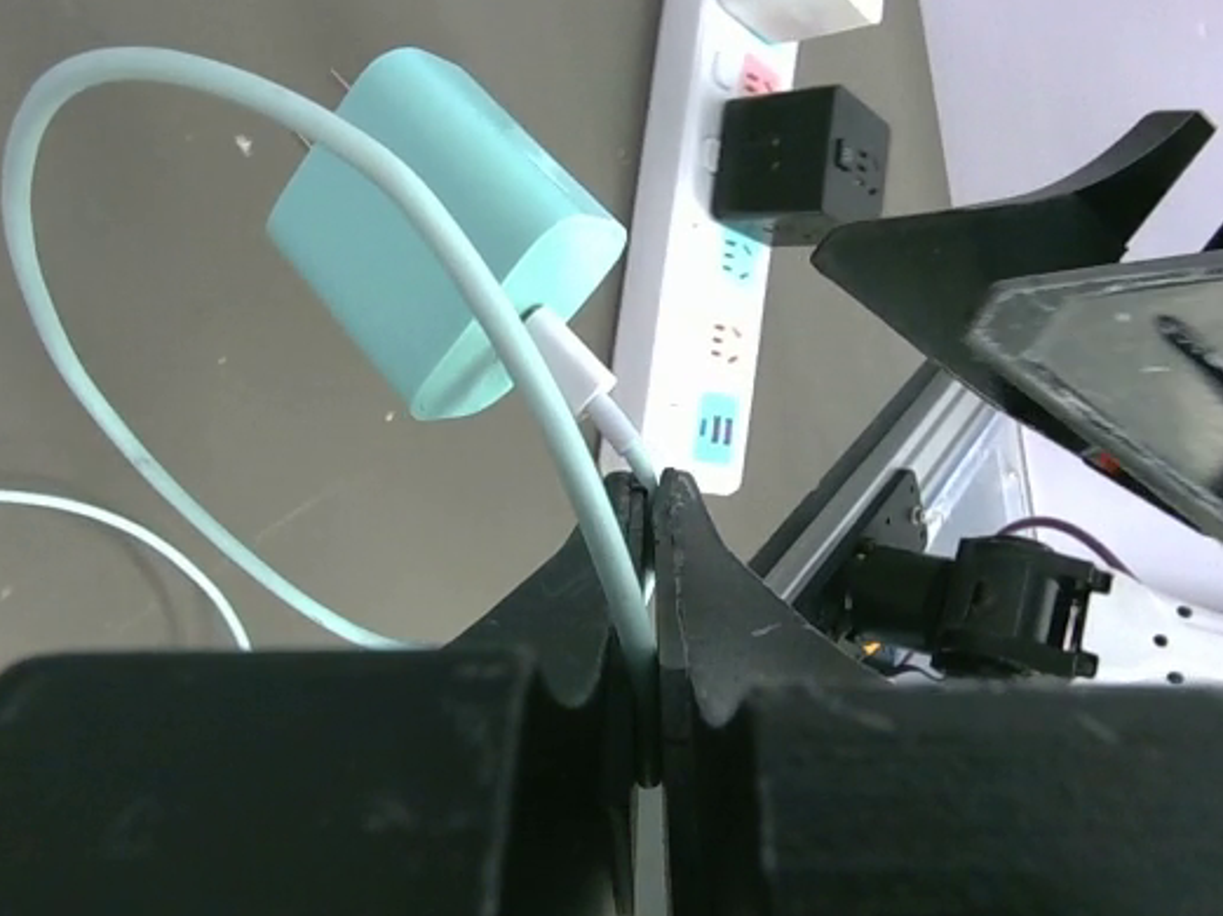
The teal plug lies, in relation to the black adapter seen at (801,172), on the left side of it in the image.
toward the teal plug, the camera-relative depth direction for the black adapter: closer
